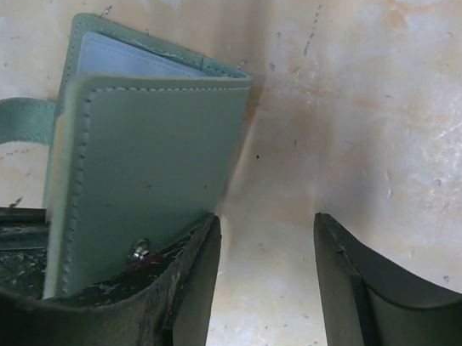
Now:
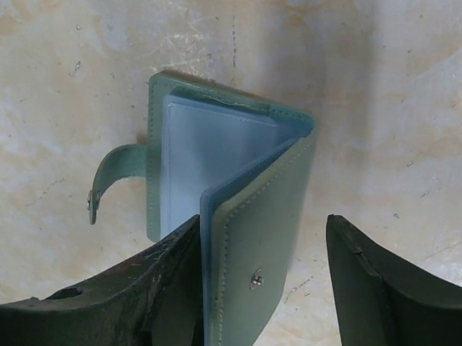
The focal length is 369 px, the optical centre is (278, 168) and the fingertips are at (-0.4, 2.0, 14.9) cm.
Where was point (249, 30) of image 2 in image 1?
[337, 15]
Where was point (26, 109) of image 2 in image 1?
[15, 50]
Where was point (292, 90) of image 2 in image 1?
[364, 97]
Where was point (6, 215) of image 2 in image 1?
out of view
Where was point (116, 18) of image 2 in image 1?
out of view
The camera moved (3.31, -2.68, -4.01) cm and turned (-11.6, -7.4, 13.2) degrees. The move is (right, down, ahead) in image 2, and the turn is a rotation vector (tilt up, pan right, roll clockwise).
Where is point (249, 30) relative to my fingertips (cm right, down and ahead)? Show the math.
Same point in image 1: (337, 15)
Lens distortion: small
Without the rotation = (337, 15) rotated by (11.6, 7.4, -13.2) degrees = (345, -104)
Shift in y = -104 − 30 = -134 px
Pixels from centre = -104 − 168 = -272 px
Depth = (focal length × move down − pixels from centre × move ahead) / shift = (369 × (-2.68) − (-272) × (-4.01)) / (-134) = (-988.92 − 1090.72) / (-134) = -2079.64 / (-134) = 15.5 cm
Right of the camera = (x − centre x) × depth / focal length = (249 − 278) × 15.5 / 369 = -1.2 cm
Down from the camera = (y − centre y) × depth / focal length = (30 − 168) × 15.5 / 369 = -5.8 cm
Offset = (right, down, depth) − fingertips = (-1.2, -5.8, 15.5) − (-0.4, 2.0, 14.9) = (-0.8, -7.8, 0.6) cm
Is that point where the fingertips would close? no
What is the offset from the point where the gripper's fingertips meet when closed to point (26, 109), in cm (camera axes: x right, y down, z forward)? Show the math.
Same point in image 1: (15, 50)
Lens distortion: small
Without the rotation = (15, 50) rotated by (11.6, 7.4, -13.2) degrees = (39, 35)
Shift in y = 35 − 109 = -74 px
Pixels from centre = 35 − 168 = -133 px
Depth = (focal length × move down − pixels from centre × move ahead) / shift = (369 × (-2.68) − (-133) × (-4.01)) / (-74) = (-988.92 − 533.33) / (-74) = -1522.25 / (-74) = 20.6 cm
Right of the camera ≈ -14.3 cm
Down from the camera ≈ -3.4 cm
Offset = (right, down, depth) − fingertips = (-14.3, -3.4, 20.6) − (-0.4, 2.0, 14.9) = (-13.9, -5.4, 5.7) cm
Is that point where the fingertips would close? no
